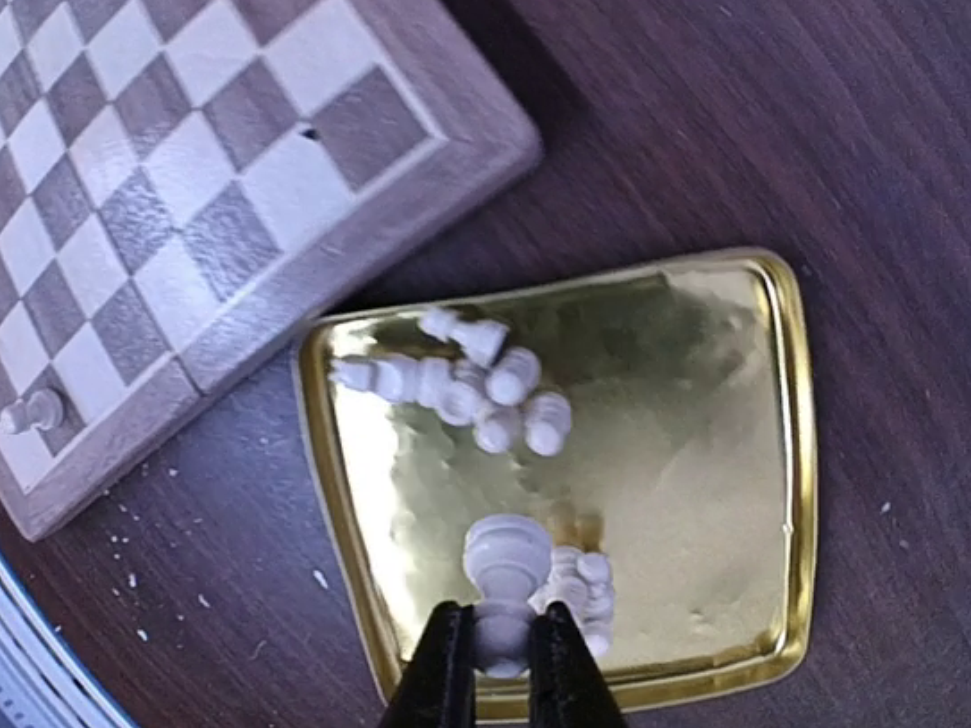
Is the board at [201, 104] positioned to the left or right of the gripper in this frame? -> Left
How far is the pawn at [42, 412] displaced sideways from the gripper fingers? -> 181 millimetres left
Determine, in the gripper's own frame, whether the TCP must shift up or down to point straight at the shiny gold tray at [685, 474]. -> Down
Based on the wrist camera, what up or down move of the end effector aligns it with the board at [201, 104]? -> 75 millimetres up
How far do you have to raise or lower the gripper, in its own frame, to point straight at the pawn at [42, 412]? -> 30 millimetres down
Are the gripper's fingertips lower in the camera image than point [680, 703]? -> No
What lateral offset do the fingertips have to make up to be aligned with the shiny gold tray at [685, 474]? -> 68 millimetres right
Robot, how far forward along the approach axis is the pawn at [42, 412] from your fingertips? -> 95 millimetres
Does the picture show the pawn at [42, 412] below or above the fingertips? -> Above
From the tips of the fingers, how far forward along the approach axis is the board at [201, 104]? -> 132 millimetres
